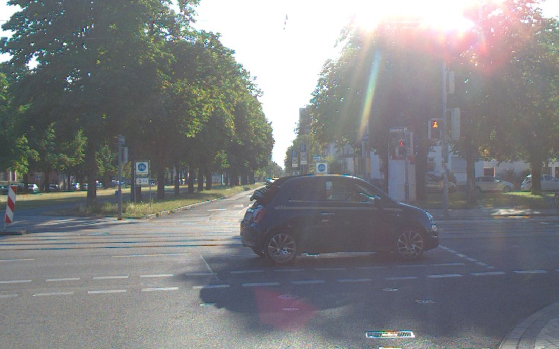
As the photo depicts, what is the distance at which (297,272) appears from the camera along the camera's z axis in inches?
508

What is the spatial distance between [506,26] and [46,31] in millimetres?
19472

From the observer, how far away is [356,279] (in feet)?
39.4

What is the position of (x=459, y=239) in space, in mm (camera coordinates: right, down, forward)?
(3953, 1351, 17925)

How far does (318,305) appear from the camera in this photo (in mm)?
10028

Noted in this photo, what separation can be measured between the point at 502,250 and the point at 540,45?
2322 cm

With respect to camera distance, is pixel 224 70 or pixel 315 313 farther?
pixel 224 70

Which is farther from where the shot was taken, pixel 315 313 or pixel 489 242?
pixel 489 242

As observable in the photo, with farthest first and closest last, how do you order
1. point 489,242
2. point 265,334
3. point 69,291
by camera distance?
point 489,242 > point 69,291 > point 265,334

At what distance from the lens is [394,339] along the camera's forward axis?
789 cm

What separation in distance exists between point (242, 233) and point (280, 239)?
642 millimetres

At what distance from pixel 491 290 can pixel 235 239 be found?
15.2 feet

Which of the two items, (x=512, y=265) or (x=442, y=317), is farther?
(x=512, y=265)

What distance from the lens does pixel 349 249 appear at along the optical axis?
14.3 meters

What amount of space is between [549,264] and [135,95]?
26.6 metres

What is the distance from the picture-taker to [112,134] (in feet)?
136

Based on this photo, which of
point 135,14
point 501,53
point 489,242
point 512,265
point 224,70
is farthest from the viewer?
point 224,70

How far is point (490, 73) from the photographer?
32.3 m

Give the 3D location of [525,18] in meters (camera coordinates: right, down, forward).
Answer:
(10.25, -6.23, 34.11)

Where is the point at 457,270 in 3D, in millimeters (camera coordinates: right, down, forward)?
(2776, 1433, 12751)

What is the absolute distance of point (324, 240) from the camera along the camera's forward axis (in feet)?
46.5

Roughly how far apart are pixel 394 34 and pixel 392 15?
1.20 meters

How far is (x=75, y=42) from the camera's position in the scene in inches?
1542
